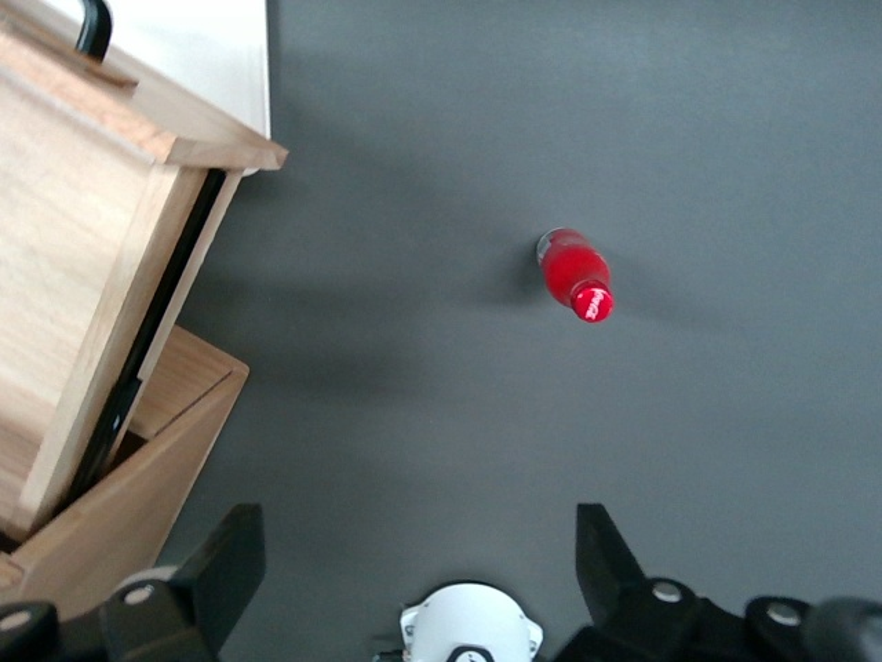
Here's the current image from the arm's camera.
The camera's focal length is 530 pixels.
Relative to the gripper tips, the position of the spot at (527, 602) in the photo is lower.
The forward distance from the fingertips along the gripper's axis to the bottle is 27.0cm.
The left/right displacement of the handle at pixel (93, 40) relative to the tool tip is 17.2cm to the left.
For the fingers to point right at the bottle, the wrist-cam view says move up.
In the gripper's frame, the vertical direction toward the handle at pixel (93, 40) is up.
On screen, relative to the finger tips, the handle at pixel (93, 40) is higher.
